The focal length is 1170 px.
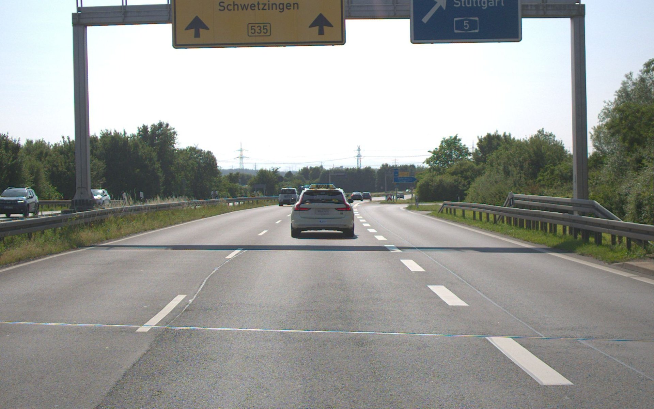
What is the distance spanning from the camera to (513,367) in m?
9.82

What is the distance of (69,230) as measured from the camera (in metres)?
27.7

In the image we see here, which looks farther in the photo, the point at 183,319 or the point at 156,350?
the point at 183,319

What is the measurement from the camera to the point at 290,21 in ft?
116

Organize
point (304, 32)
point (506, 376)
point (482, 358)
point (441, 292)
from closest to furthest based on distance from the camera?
point (506, 376), point (482, 358), point (441, 292), point (304, 32)

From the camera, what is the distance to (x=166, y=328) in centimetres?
1251

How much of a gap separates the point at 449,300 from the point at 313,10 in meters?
20.9

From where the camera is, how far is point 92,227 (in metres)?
32.2

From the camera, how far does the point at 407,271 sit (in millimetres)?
20773

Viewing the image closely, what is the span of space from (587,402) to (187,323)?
5824 millimetres

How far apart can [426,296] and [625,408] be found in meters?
8.06

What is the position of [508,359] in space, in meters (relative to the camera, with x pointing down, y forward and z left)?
(1.40, 10.34, -1.62)

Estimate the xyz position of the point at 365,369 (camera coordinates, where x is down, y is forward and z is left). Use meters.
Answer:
(1.40, 9.74, -0.34)

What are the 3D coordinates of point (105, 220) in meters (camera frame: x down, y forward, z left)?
(0.60, 34.87, 6.56)

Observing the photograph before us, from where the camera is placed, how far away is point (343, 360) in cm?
1028

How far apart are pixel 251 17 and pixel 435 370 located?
26586mm

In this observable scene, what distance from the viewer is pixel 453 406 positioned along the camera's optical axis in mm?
8080

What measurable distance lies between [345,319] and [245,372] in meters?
3.88

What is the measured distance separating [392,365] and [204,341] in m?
2.22

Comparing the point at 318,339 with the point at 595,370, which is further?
the point at 318,339

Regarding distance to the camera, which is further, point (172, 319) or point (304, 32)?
point (304, 32)

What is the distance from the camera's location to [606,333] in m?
12.3

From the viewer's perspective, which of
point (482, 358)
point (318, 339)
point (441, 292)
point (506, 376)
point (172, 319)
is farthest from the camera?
point (441, 292)
